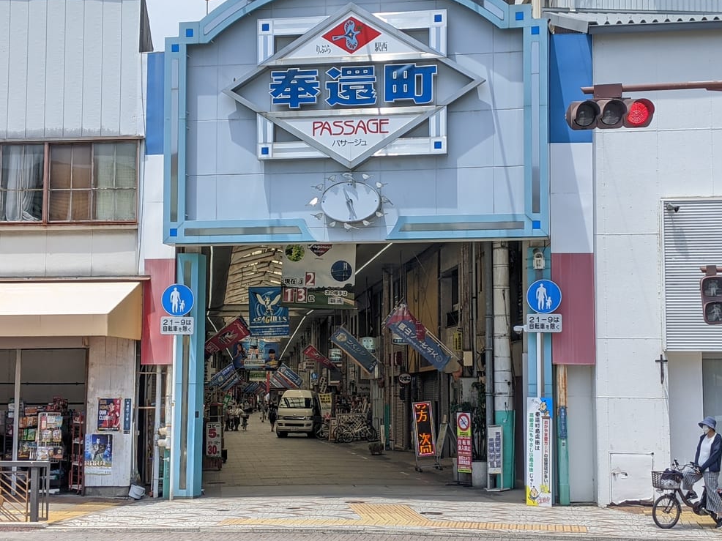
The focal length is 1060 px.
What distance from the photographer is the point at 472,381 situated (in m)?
25.3

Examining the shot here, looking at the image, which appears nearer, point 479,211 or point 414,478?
point 479,211

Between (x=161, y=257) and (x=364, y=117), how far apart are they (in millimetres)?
4730

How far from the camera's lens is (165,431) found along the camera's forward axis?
768 inches

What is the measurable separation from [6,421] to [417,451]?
33.0 feet

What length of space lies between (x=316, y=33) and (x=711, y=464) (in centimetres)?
992

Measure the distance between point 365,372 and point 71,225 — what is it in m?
24.7

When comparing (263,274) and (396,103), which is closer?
(396,103)

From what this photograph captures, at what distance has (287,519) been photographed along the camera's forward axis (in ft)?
54.6

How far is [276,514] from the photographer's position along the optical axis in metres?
17.3

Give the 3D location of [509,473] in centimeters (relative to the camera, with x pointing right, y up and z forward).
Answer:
(296, -404, 2115)

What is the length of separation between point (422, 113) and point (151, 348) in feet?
21.8

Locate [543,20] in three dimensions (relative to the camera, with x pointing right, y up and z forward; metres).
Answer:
(3.26, 4.47, 18.85)

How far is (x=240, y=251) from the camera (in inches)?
1019

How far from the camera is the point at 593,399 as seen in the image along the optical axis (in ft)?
62.5

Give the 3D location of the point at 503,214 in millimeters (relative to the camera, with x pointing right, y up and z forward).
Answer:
(2500, 990, 18587)

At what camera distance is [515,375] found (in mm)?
24068

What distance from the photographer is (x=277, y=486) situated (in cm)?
2240

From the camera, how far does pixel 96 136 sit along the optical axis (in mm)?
20410

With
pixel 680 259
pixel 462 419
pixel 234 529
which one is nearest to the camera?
pixel 234 529

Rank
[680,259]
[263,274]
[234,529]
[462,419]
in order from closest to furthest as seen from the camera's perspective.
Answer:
1. [234,529]
2. [680,259]
3. [462,419]
4. [263,274]

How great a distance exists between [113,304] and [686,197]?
1040cm

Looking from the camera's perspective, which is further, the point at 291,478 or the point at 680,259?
the point at 291,478
